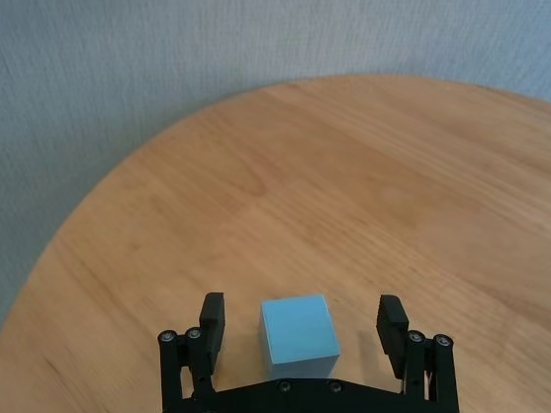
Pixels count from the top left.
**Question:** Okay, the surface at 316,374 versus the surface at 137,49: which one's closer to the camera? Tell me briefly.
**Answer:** The surface at 316,374, I think.

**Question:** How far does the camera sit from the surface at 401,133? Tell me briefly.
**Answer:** 34.8 cm or so.

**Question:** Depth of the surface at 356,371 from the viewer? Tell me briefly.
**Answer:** 19.1 cm, roughly.

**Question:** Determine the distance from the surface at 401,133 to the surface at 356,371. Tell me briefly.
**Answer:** About 22.6 cm apart.

